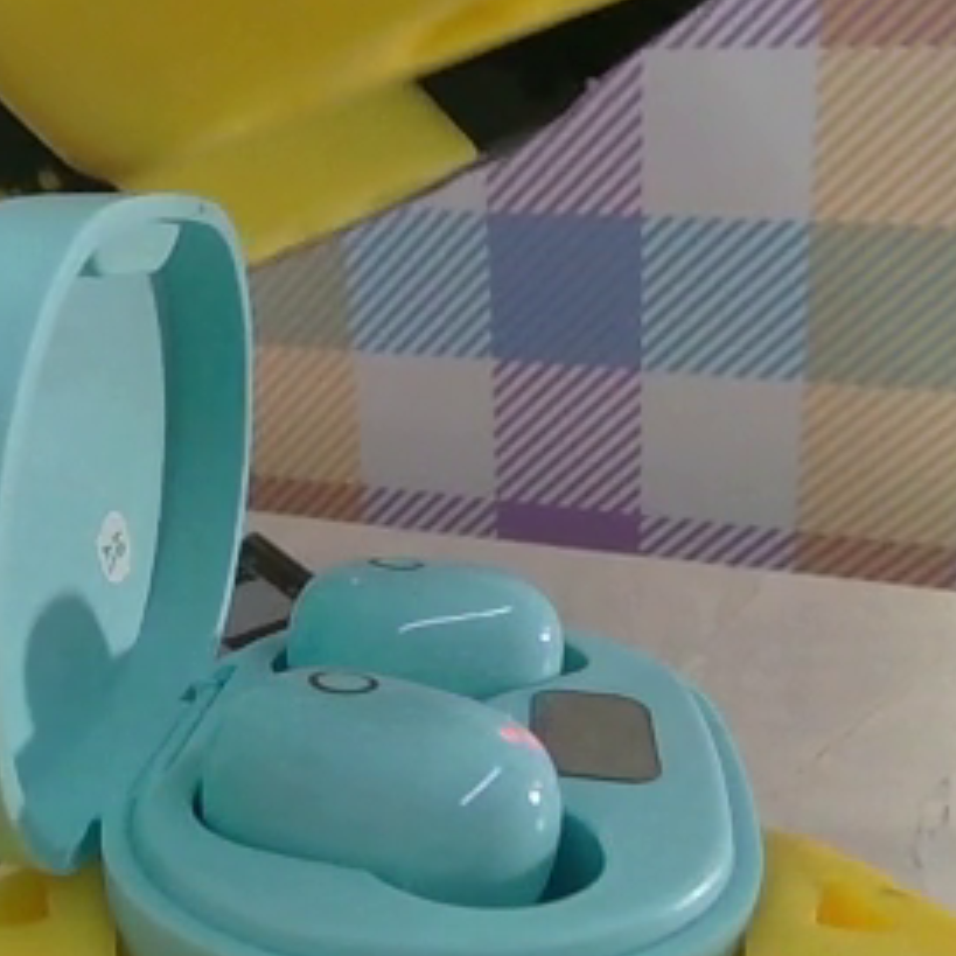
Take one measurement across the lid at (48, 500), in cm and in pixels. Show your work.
True size ~ 3.7 cm
Opposite edges: (4, 860), (87, 196)
Size in pixels = sqrt((87 - 4)**2 + (860 - 196)**2) = 669 px
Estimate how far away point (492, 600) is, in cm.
9.6
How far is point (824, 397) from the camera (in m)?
0.74
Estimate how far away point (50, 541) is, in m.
0.09
